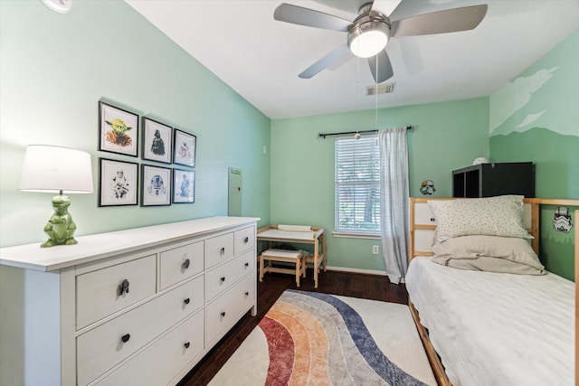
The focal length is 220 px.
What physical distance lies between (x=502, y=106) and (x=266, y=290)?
11.9 feet

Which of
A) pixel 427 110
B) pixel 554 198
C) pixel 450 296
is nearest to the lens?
pixel 450 296

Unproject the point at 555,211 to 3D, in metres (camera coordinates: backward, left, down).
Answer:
(-1.78, -2.20, 0.15)

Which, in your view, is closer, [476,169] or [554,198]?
[554,198]

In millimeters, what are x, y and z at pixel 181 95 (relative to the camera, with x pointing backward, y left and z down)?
(-1928, 964, -871)

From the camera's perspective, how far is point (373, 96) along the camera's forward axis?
2.87 meters

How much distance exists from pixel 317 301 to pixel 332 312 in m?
0.24

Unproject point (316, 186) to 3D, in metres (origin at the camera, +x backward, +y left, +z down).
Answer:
(-3.57, -0.44, -0.10)

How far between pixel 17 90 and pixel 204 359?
1.90 metres

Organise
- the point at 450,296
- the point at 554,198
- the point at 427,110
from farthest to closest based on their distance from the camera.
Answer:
the point at 427,110 → the point at 554,198 → the point at 450,296

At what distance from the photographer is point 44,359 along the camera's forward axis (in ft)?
2.71

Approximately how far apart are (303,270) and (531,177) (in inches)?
105

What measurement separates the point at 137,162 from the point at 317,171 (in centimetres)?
253

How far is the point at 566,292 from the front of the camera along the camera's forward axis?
1.28 metres

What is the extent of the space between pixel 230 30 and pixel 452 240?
8.15ft

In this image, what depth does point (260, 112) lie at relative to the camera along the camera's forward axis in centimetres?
339

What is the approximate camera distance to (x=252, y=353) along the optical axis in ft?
5.34

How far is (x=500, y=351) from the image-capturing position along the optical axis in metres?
0.84

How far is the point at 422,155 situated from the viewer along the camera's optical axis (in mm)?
3088

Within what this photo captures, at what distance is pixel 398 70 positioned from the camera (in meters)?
2.26

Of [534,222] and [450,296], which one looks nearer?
[450,296]

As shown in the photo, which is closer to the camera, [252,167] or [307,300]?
[307,300]

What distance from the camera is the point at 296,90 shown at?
272cm
